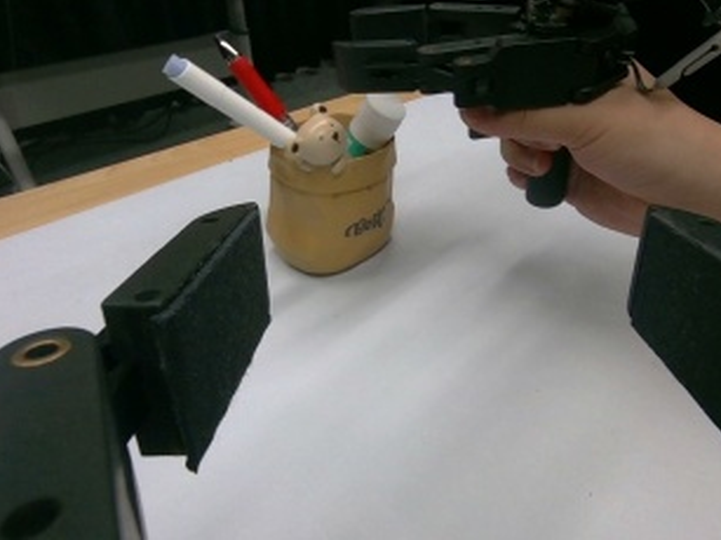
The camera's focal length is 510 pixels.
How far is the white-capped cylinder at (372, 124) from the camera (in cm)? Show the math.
Real span ≈ 2.3 cm
Endpoints: (357, 115), (392, 136)
Span in the image = sqrt((392 - 357)^2 + (136 - 115)^2) = 41 px
Distance = focal length * real span / span in the image = 510 * 2.3 / 41 = 28.6 cm
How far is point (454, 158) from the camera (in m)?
0.47
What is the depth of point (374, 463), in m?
0.23
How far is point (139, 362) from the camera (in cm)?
6.9
